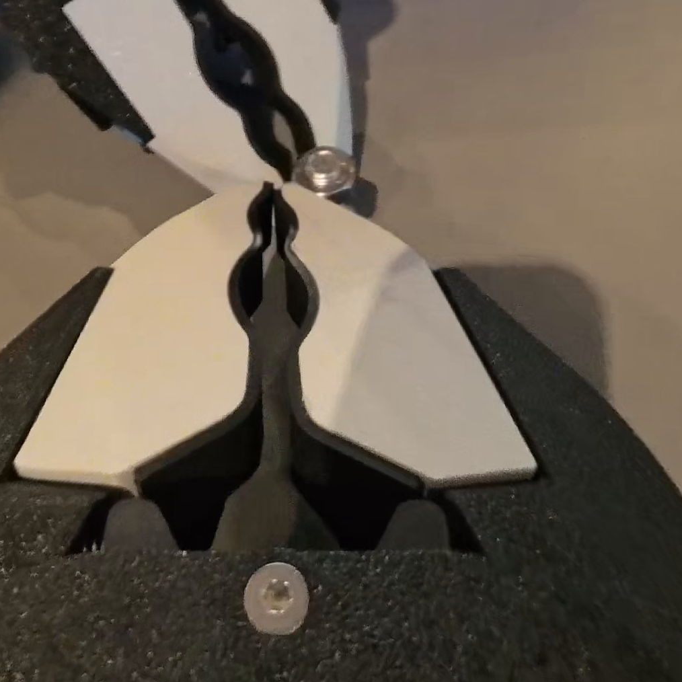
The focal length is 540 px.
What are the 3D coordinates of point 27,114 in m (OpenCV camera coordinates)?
(-0.135, -0.097, 0.202)

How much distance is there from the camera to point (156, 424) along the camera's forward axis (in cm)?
7.0

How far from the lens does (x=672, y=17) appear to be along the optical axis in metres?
0.197

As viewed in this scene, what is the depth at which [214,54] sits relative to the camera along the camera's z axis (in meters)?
0.205

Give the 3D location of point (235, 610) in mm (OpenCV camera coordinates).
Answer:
(-10, 23, 53)

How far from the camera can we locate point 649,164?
0.585 feet

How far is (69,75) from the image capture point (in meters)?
0.123

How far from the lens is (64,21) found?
4.66 inches

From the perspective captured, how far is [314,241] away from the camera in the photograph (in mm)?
101

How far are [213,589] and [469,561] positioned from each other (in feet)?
0.079

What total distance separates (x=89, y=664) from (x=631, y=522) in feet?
0.181

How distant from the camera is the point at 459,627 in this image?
55 mm

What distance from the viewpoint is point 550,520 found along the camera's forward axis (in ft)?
0.220

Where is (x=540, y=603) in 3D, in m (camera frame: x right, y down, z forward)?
(0.017, 0.022, 0.057)
